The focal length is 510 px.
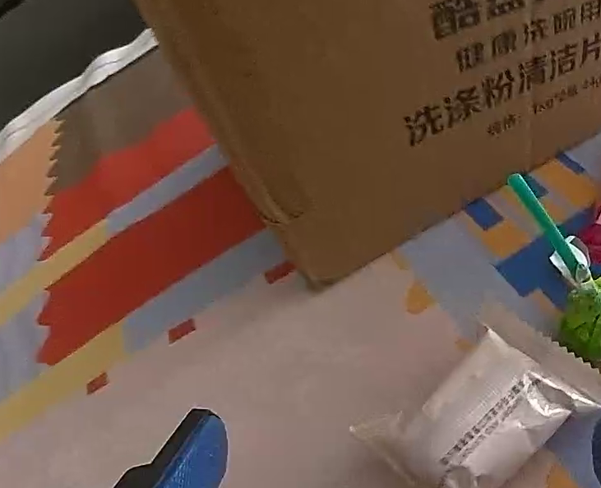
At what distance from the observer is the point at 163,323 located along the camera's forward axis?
22.0cm

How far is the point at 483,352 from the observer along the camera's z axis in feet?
0.43

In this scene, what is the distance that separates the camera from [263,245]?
0.23 m

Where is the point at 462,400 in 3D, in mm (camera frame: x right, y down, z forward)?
(41, 41, 122)

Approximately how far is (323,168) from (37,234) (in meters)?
0.26

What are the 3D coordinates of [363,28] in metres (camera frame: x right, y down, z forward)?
(0.015, -0.057, 0.125)

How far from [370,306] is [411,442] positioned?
69mm

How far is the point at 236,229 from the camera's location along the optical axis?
0.24 meters

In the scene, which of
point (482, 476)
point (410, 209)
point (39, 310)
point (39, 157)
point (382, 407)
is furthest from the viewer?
point (39, 157)

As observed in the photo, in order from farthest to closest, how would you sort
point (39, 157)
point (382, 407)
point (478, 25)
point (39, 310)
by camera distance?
point (39, 157) > point (39, 310) > point (382, 407) > point (478, 25)

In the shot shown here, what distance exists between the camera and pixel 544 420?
0.382 ft

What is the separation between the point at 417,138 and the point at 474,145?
27 mm

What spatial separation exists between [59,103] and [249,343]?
425 millimetres

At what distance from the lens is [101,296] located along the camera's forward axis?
0.25 metres

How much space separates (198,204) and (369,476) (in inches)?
6.62

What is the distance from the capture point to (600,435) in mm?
91

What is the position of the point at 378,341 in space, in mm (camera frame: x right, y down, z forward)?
(27, 34, 174)

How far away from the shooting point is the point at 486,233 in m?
0.18

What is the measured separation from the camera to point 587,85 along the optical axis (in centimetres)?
16.8

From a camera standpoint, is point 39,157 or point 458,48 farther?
point 39,157

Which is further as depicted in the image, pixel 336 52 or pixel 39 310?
pixel 39 310

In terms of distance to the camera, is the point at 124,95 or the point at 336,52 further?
the point at 124,95

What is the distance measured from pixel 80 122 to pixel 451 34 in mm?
377
